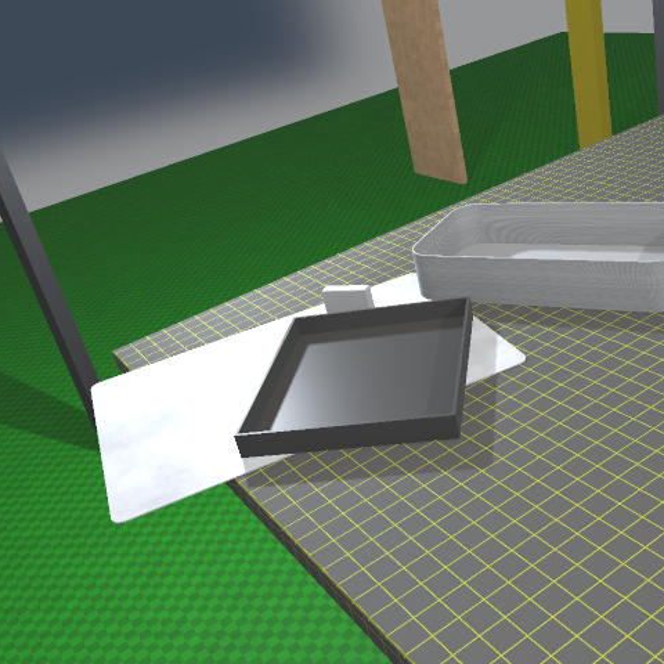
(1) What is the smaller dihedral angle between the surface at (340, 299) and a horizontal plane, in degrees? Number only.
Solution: 90
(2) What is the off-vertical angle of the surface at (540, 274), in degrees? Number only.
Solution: 0
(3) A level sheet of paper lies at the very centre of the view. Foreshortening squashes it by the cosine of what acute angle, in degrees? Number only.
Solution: 64
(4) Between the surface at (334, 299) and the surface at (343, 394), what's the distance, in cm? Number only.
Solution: 19
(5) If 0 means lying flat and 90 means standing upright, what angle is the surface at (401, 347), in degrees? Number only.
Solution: 0
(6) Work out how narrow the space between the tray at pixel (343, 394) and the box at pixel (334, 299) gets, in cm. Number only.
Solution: 2
